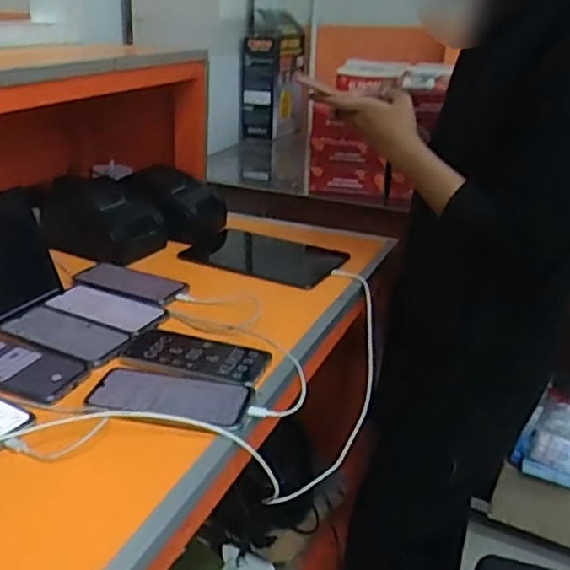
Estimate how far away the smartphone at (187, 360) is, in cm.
74.5
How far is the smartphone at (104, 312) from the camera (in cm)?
86.1
